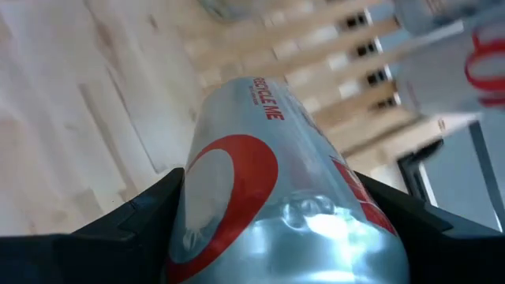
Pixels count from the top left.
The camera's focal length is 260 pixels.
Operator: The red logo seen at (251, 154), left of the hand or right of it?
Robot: Left.
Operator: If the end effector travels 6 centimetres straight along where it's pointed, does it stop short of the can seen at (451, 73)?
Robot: Yes.
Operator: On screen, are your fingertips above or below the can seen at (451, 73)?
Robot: Below.
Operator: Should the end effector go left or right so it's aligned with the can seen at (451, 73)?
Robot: Right.
